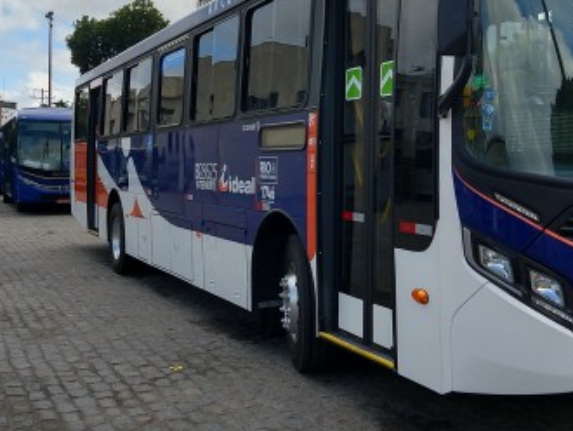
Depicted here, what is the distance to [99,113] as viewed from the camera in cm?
1375

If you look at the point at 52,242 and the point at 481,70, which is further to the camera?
the point at 52,242

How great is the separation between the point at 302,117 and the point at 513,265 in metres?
2.43

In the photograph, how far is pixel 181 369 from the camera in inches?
275

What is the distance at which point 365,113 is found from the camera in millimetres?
5617

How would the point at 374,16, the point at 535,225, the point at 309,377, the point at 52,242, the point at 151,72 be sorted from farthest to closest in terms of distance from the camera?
the point at 52,242
the point at 151,72
the point at 309,377
the point at 374,16
the point at 535,225

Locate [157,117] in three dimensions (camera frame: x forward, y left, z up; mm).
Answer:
(10361, 1576, 1197)

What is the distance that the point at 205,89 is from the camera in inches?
344

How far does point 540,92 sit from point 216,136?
434cm

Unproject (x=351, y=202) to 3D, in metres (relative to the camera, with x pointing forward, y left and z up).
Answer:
(5.85, -0.44, 0.09)

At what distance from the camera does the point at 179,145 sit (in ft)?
30.9

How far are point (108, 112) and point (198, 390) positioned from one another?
25.2 ft

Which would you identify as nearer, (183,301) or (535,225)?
(535,225)

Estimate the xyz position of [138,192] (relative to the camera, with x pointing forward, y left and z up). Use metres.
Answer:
(11.27, 1.96, 0.31)

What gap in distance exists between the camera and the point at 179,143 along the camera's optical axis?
371 inches

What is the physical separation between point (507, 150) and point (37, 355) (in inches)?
187

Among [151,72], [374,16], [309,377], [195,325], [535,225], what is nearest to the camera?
[535,225]

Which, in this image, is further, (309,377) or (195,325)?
(195,325)

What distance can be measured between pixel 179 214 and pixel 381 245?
14.7ft

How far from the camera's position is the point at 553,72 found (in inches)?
174

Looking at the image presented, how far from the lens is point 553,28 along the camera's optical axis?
4.47m

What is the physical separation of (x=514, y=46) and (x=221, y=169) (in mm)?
4107

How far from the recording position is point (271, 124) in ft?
22.7
